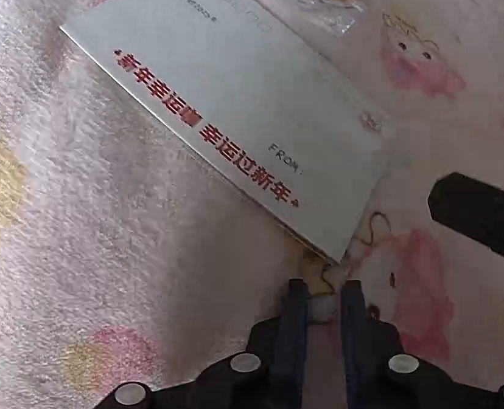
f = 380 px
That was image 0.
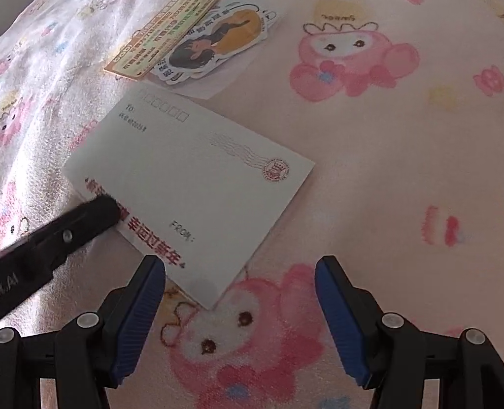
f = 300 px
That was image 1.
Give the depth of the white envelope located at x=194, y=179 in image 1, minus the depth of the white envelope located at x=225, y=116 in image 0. 25 millimeters
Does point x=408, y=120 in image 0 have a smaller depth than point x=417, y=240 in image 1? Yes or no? no
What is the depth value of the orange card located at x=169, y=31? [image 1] roughly 208 millimeters
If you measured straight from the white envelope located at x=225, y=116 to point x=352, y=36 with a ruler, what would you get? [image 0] roughly 112 millimeters
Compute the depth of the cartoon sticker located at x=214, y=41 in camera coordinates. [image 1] roughly 192 millimeters
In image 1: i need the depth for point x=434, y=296 roughly 116 millimeters
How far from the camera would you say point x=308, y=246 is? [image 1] roughly 137 millimeters
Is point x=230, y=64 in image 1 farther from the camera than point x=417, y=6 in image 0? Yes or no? no
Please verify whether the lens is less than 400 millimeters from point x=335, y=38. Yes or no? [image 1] yes
